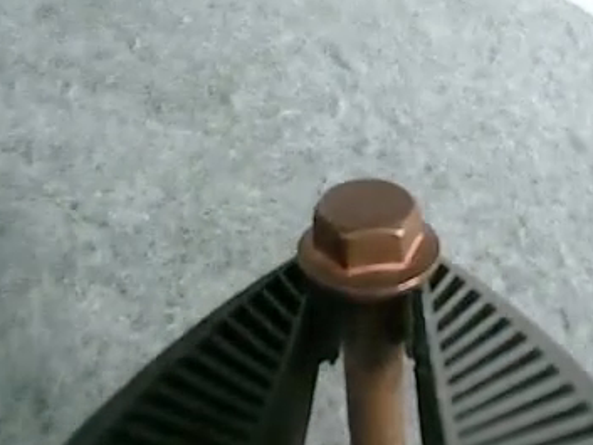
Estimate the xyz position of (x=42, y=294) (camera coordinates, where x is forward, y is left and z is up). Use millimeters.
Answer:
(209, 66, -18)

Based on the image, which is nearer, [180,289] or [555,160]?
[180,289]

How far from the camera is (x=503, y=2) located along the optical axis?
1.420 feet

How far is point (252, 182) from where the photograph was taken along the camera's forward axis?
10.41 inches

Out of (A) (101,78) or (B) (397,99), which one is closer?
(A) (101,78)

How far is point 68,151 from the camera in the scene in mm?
235

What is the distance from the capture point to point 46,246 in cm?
21.6

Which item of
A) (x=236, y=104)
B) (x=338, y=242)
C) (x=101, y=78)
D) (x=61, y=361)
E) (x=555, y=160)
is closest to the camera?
(x=338, y=242)

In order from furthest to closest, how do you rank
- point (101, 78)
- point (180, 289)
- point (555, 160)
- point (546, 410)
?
1. point (555, 160)
2. point (101, 78)
3. point (180, 289)
4. point (546, 410)

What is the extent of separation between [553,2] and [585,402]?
1.429 ft

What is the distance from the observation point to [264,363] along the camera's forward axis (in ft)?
0.351

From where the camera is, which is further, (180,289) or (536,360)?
(180,289)

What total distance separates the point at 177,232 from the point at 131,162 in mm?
27

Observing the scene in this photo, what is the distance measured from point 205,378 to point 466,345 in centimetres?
3.5

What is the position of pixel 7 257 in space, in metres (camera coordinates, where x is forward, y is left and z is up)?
(0.210, 0.075, -0.009)

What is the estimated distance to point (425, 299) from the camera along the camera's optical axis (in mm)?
113

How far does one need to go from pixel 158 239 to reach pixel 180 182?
0.024 meters

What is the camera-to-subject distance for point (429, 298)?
11.3 centimetres

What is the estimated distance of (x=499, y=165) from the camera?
34.5cm

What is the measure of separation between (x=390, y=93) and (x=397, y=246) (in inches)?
8.93

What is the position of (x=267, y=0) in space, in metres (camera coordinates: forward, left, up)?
(0.321, 0.013, 0.095)

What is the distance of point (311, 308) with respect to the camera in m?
0.122

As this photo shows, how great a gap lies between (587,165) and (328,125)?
16.5 cm
